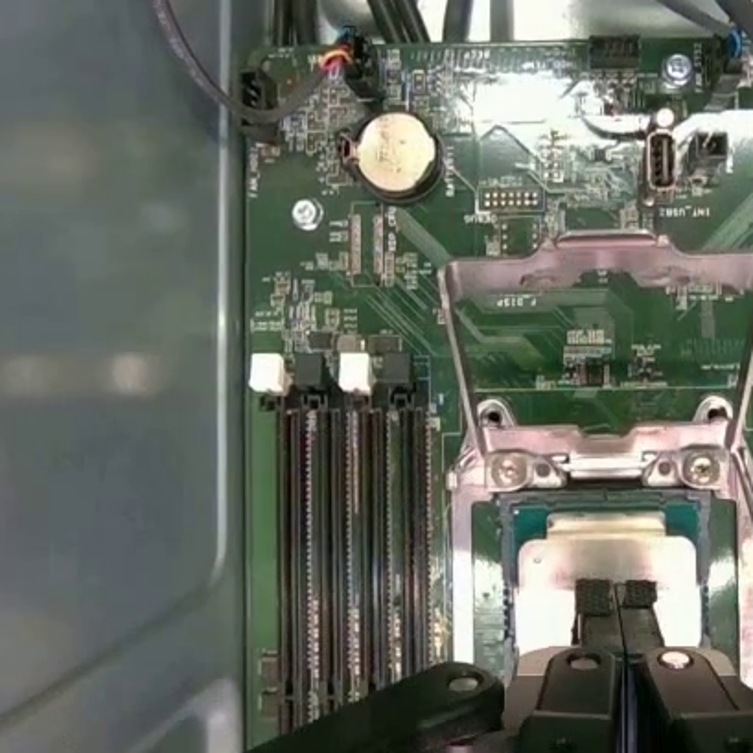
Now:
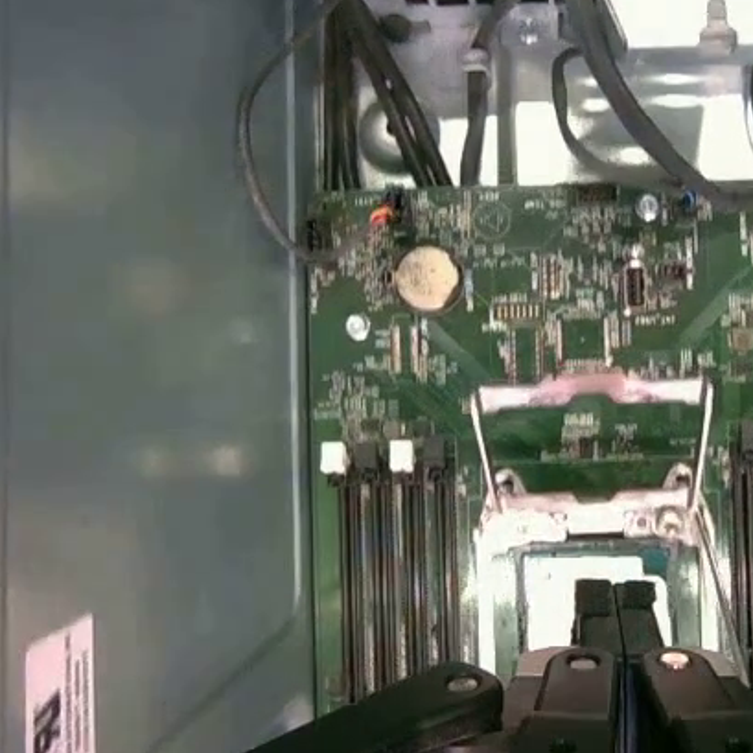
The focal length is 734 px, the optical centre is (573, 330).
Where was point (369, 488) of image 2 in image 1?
[315, 417]
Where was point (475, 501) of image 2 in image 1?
[452, 438]
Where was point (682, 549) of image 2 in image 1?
[715, 503]
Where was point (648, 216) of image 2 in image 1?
[678, 81]
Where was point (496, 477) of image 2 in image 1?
[478, 406]
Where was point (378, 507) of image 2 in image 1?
[327, 441]
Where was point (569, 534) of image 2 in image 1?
[572, 480]
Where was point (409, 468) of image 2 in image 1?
[365, 389]
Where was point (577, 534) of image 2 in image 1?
[581, 480]
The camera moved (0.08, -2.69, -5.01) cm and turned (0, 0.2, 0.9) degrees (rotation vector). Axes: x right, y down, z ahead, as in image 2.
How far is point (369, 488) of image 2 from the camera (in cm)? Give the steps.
Match in image 1: (315, 417)
Lens distortion: small
With the camera's turn undone = (315, 417) rotated by (0, -0.2, -0.9) degrees = (314, 421)
Shift in y = 421 - 488 = -67 px
Pixels from centre = 421 - 330 = 91 px
Depth = (focal length * move down - pixels from centre * move ahead) / shift = (734 * (-2.69) - 91 * (-5.01)) / (-67) = (-1974.46 - (-455.91)) / (-67) = -1518.55 / (-67) = 22.7 cm
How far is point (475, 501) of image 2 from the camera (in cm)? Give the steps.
Match in image 1: (452, 438)
Lens distortion: small
With the camera's turn undone = (452, 438) rotated by (0, -0.2, -0.9) degrees = (451, 440)
Shift in y = 440 - 501 = -61 px
Pixels from centre = 440 - 330 = 110 px
Depth = (focal length * move down - pixels from centre * move ahead) / shift = (734 * (-2.69) - 110 * (-5.01)) / (-61) = (-1974.46 - (-551.1)) / (-61) = -1423.36 / (-61) = 23.3 cm
